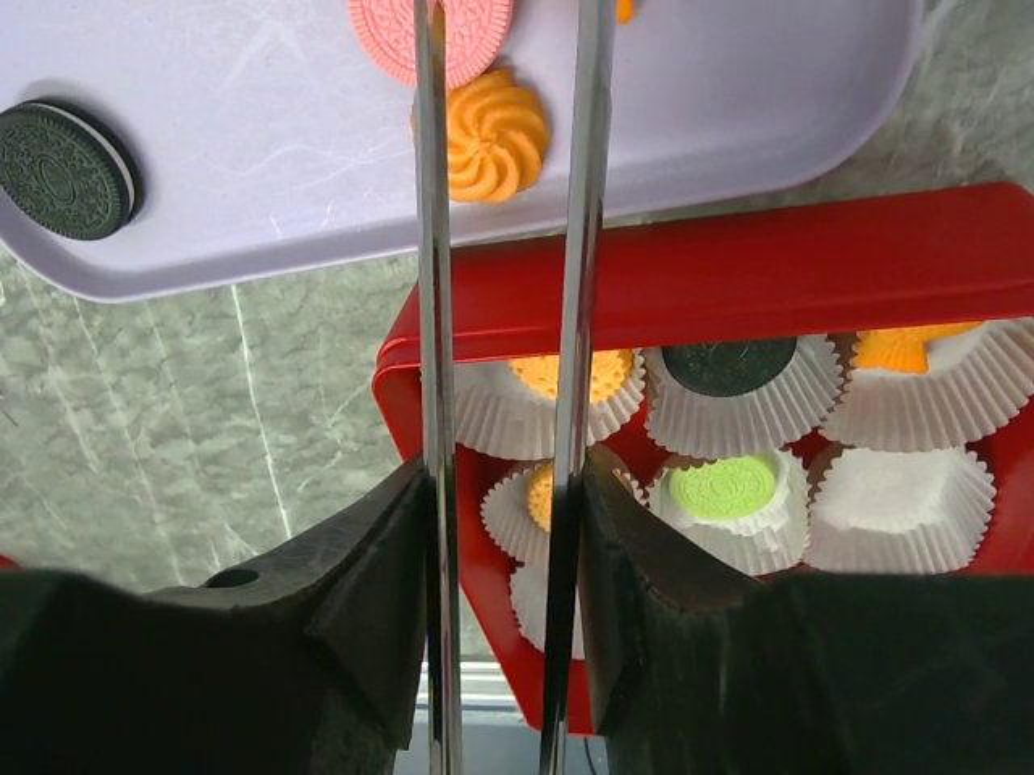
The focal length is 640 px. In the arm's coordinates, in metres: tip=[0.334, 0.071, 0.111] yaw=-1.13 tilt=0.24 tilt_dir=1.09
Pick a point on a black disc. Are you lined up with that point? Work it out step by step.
Black disc: pixel (719, 370)
Where the gripper would land: (557, 266)
Gap right in the image ≈ 0.060 m
Gap up in the image ≈ -0.030 m
Image right, in the arm's axes = (cos(yaw), sin(yaw)) = (cos(-1.13), sin(-1.13)) = (0.427, -0.904)
Image up, in the arm's axes = (-sin(yaw), cos(yaw)) = (0.904, 0.427)
Move = gap right · image right + gap up · image up = 0.060 · (0.427, -0.904) + (-0.030) · (0.904, 0.427) = (-0.002, -0.067) m
Target = tip + move = (0.334, 0.071) + (-0.002, -0.067) = (0.332, 0.004) m
Length of the move = √((-0.002)² + (-0.067)²) = 0.067 m
Lined up (within 0.02 m)? 0.067 ≥ 0.02, so no
